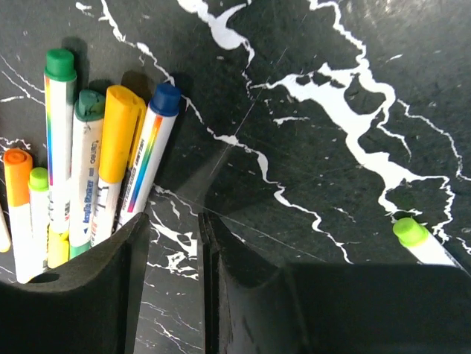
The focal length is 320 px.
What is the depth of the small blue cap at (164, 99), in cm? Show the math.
Physical span: about 1.1 cm
Edge pixels: (162, 115), (167, 84)
Span in pixels = sqrt((167 - 162)^2 + (115 - 84)^2) = 31 px
Depth = focal length * physical span / span in pixels = 320 * 1.1 / 31 = 11.4 cm
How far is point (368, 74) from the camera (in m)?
0.098
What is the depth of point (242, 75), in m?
0.106
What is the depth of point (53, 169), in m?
0.139
